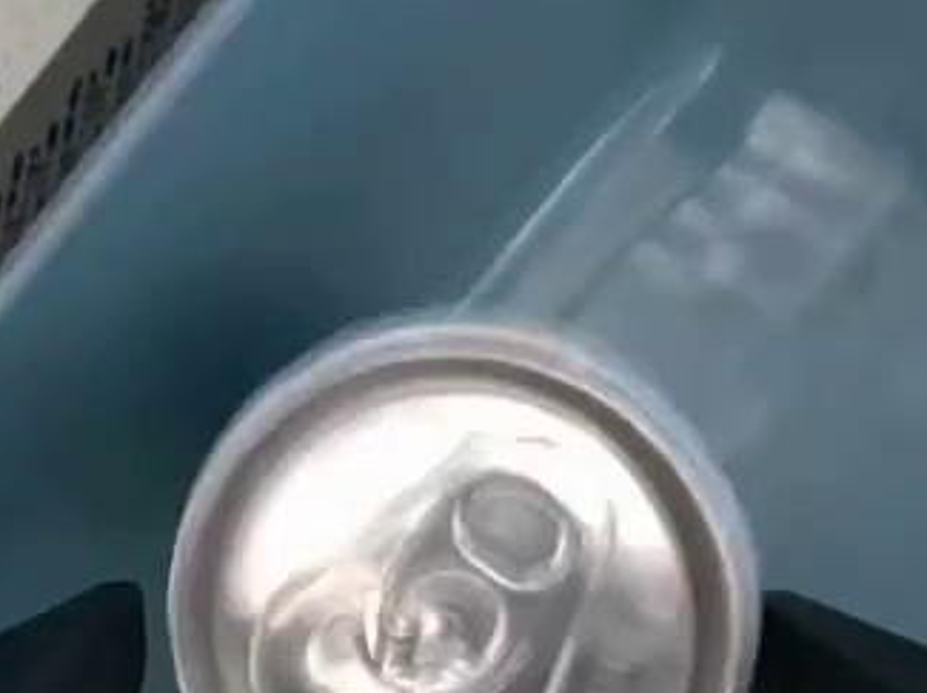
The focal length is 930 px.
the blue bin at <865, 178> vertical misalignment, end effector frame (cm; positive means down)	-4.8
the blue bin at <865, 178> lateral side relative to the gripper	right
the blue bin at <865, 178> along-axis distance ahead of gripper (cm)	11.4
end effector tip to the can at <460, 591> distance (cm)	1.2
